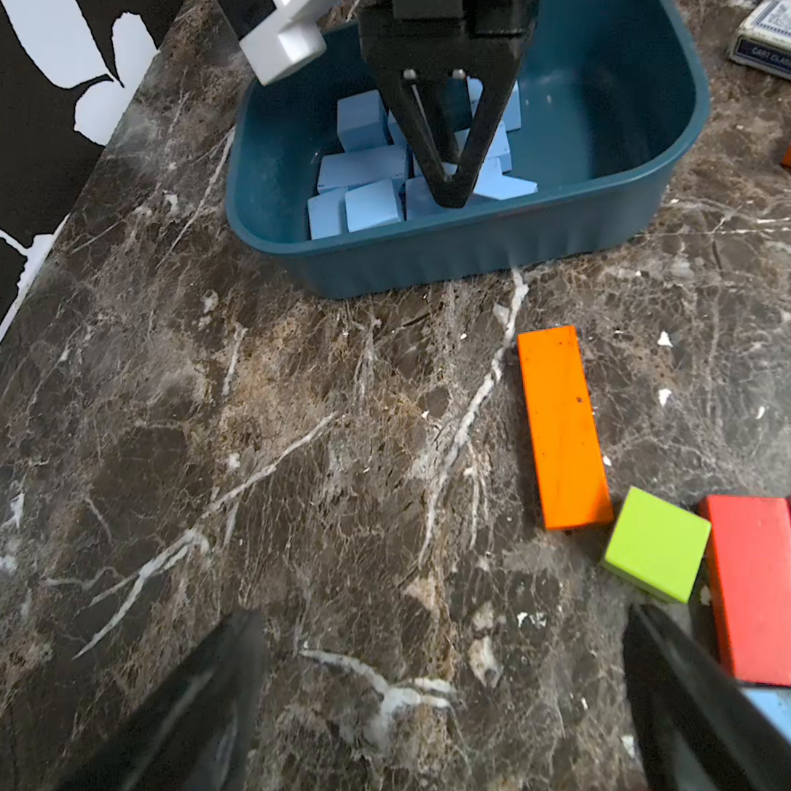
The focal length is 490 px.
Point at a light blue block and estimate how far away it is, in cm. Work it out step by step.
Position in the image: (362, 135)
Edge pixels: (357, 95), (365, 149)
Apparent size = √((365 - 357)² + (149 - 95)²) = 55 px
Actual size ≈ 3.4 cm
Depth = focal length × actual size / apparent size = 490 × 3.4 / 55 = 30.3 cm
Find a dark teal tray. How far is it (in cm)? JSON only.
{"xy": [615, 86], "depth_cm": 31.1}
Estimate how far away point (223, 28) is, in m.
0.474
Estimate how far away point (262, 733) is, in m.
0.213
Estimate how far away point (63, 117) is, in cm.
42.0
